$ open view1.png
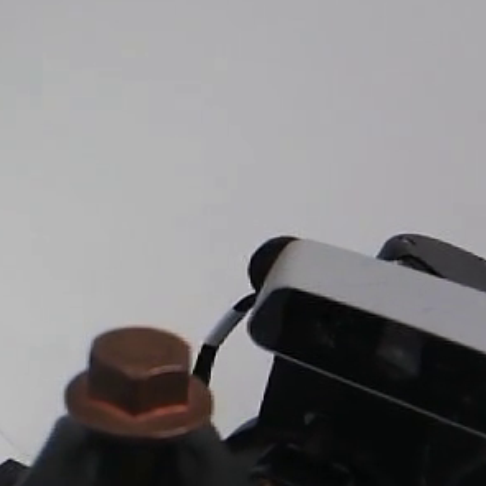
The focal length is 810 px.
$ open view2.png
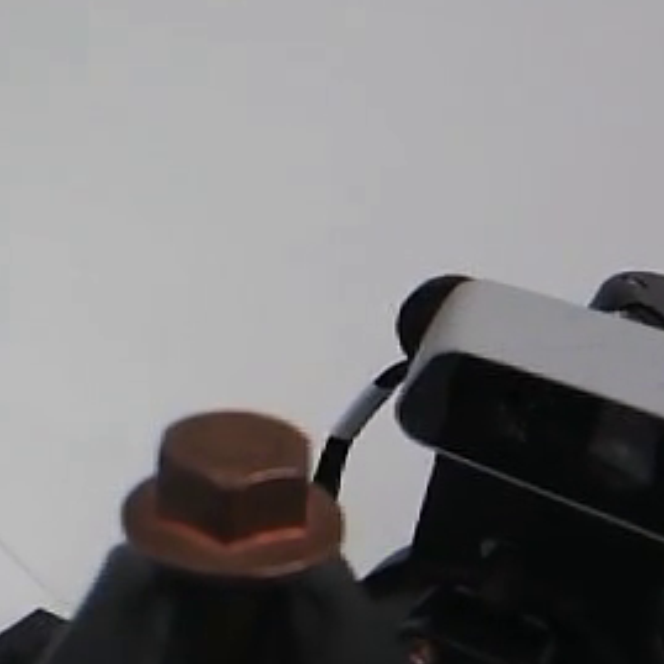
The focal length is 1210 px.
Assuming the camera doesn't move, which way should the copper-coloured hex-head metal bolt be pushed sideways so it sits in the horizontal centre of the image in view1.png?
right

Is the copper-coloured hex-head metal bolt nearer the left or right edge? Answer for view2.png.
left

